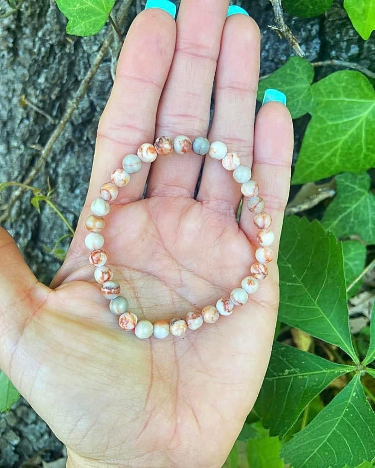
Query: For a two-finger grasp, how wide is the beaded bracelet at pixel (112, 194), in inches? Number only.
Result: 2.6
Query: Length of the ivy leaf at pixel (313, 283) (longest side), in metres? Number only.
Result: 0.060
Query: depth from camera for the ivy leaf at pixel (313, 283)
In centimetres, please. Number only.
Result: 29.1
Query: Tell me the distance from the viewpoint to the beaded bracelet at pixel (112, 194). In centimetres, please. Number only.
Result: 26.5
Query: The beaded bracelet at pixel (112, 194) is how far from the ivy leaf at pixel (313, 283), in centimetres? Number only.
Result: 8.6
